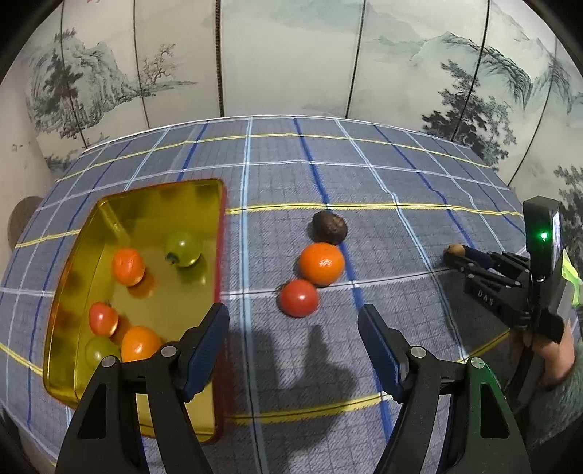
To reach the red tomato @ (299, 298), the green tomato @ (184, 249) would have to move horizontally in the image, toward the right.
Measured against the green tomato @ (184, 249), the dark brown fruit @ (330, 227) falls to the right in the image.
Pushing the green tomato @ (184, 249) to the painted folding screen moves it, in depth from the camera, farther
